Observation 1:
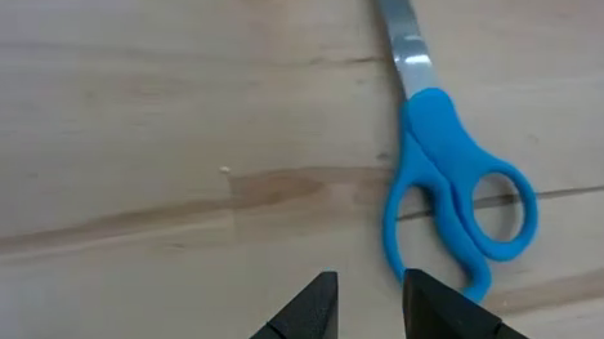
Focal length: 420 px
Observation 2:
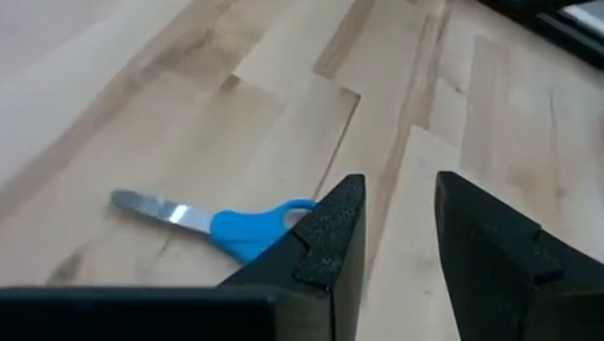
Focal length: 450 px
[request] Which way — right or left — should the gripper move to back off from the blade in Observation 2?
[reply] right
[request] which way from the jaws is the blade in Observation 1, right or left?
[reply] right
